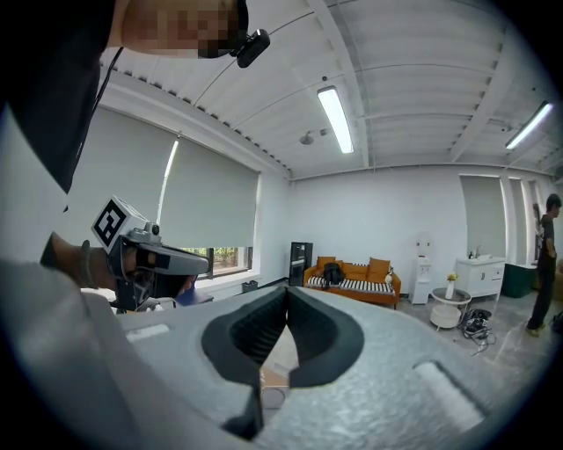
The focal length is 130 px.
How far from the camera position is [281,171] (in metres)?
3.17

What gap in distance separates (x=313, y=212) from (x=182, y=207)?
109.27 inches

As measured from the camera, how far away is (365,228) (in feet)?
8.65

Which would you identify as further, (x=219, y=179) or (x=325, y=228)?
(x=325, y=228)

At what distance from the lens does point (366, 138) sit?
1700mm

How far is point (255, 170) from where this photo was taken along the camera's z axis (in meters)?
2.85

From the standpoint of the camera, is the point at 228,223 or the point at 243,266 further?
the point at 243,266

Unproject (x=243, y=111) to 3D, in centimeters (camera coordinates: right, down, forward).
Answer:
(-63.3, -164.4, 157.9)

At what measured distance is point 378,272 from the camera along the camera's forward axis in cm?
218.1

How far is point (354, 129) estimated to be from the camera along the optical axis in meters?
1.79

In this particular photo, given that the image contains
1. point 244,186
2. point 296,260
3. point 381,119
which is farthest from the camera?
point 296,260

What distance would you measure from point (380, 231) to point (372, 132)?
1933 mm

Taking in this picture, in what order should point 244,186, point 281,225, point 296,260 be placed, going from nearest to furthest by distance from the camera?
point 244,186
point 296,260
point 281,225

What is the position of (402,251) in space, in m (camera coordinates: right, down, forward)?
(2.360, 0.604, 2.154)

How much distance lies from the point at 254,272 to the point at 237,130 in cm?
277.5

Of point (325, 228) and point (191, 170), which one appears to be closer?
point (191, 170)

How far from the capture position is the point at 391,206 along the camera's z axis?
237.5cm

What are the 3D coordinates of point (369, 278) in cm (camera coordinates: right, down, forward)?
(161.4, 108.2, 220.1)

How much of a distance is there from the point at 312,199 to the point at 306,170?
814 mm

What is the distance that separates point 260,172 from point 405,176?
327.3 cm

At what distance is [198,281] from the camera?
1.81 m

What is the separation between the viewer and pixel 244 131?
2.03m

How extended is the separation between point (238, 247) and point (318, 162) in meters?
2.60
